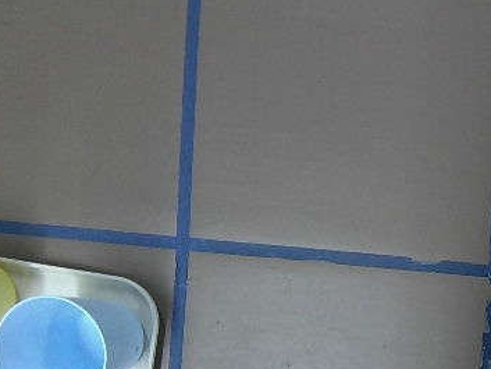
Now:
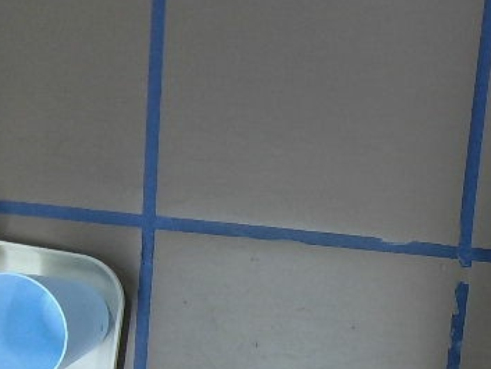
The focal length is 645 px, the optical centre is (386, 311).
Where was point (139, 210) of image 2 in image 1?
[173, 233]
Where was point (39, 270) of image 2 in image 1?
[76, 292]
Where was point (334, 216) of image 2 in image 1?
[365, 236]
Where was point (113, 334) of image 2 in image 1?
[148, 355]
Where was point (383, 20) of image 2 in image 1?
[412, 43]
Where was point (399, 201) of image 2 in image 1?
[430, 221]
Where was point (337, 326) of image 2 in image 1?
[368, 345]
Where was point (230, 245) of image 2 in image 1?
[262, 266]
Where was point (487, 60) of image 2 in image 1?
out of view
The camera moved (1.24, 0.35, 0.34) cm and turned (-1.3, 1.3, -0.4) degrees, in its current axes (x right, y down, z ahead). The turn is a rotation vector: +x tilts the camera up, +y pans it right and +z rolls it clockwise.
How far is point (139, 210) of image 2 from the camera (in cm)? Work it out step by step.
Match in image 1: (173, 233)
Lens distortion: small
Corrected for the turn = (173, 233) rotated by (1.3, -1.3, 0.4) degrees = (157, 216)
Disparity in x = 157 - 139 = 18 px
Pixels from centre = 157 - 386 = -229 px
Depth = (focal length · move right - pixels from centre · move ahead) / disparity = (645 · 1.24 - (-229) · 0.34) / 18 = (799.8 - (-77.86)) / 18 = 877.66 / 18 = 48.8 cm
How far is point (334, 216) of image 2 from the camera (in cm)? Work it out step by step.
Match in image 1: (365, 236)
Lens distortion: small
Corrected for the turn = (365, 236) rotated by (1.3, -1.3, 0.4) degrees = (351, 221)
Disparity in x = 351 - 334 = 17 px
Pixels from centre = 351 - 386 = -35 px
Depth = (focal length · move right - pixels from centre · move ahead) / disparity = (645 · 1.24 - (-35) · 0.34) / 17 = (799.8 - (-11.9)) / 17 = 811.7 / 17 = 47.7 cm
